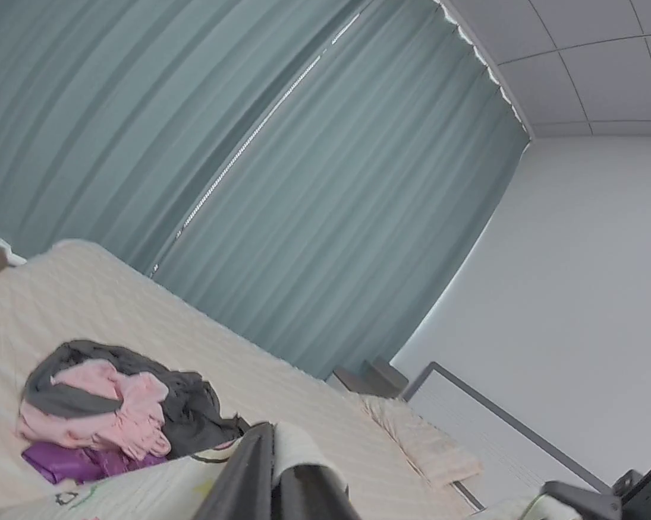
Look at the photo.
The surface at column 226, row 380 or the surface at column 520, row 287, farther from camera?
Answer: The surface at column 520, row 287.
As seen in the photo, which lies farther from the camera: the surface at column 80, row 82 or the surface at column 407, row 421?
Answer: The surface at column 407, row 421.
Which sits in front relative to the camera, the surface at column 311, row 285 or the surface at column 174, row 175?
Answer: The surface at column 174, row 175.
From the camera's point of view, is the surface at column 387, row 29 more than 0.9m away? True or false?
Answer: True.
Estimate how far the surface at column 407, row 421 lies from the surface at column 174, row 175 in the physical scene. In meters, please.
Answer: Approximately 1.76m.
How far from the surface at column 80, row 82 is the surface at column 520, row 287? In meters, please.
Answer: Approximately 2.68m.
